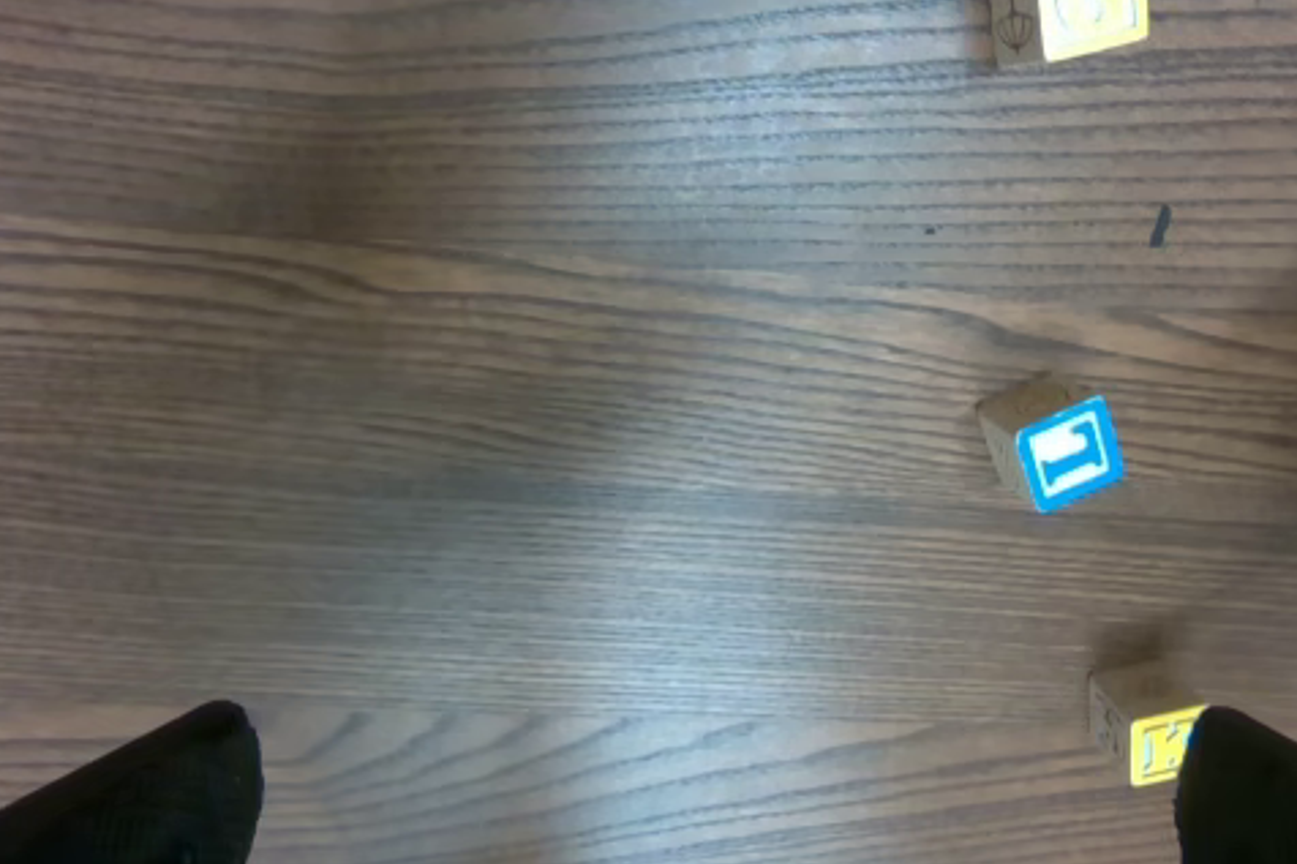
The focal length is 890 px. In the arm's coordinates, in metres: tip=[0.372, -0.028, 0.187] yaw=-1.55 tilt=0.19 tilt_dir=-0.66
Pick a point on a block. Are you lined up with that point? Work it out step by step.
Block: pixel (1069, 4)
Spot straight below the gripper: (629, 359)
Offset right in the picture ~ 0.116 m
Offset up in the picture ~ 0.102 m
Picture right, in the arm's axes = (cos(yaw), sin(yaw)) = (cos(-1.55), sin(-1.55)) = (0.021, -1.000)
Picture up, in the arm's axes = (-sin(yaw), cos(yaw)) = (1.000, 0.021)
Move = offset right * picture right + offset up * picture up = 0.116 * (0.021, -1.000) + 0.102 * (1.000, 0.021) = (0.104, -0.114) m
Goal = tip + move = (0.372, -0.028) + (0.104, -0.114) = (0.476, -0.142) m
Length of the move = sqrt(0.104**2 + (-0.114)**2) = 0.154 m
Lined up (within 0.02 m)? 0.154 >= 0.02, so no
